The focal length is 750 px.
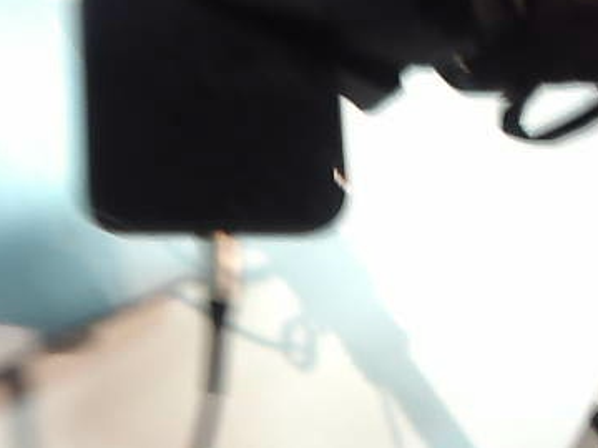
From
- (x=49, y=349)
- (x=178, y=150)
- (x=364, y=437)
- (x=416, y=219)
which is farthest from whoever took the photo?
(x=416, y=219)

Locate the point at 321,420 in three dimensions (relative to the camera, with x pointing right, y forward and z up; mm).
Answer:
(10, 351, -90)

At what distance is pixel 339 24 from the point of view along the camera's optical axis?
0.23 m

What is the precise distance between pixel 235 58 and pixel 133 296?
0.11 m

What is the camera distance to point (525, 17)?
23.7 centimetres

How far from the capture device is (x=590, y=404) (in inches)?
21.11

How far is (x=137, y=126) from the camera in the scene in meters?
0.21

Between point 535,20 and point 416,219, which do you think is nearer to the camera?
point 535,20

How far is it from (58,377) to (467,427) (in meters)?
0.24

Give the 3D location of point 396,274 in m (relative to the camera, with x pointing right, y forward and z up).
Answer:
(0.059, 0.455, -0.030)

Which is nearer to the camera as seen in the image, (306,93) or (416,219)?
(306,93)

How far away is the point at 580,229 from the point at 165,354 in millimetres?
507

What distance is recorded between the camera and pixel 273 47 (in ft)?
0.77

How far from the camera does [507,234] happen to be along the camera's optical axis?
1.942ft

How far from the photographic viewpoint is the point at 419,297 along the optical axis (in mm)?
458

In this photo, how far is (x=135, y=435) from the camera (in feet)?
0.92

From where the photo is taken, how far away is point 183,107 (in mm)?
218

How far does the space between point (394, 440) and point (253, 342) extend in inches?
3.59

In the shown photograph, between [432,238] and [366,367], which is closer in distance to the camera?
[366,367]

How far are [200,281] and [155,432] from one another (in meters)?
0.07

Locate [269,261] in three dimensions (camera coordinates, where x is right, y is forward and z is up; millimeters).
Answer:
(-15, 384, -19)

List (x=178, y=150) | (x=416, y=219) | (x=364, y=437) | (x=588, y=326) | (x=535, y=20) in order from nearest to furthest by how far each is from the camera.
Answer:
(x=178, y=150) → (x=535, y=20) → (x=364, y=437) → (x=416, y=219) → (x=588, y=326)

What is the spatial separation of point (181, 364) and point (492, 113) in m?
0.49
